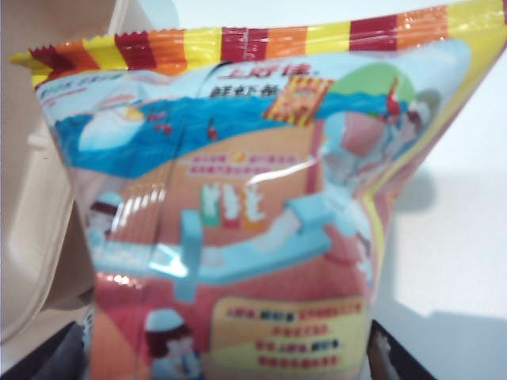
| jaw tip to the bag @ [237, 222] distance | 4.5 cm. |
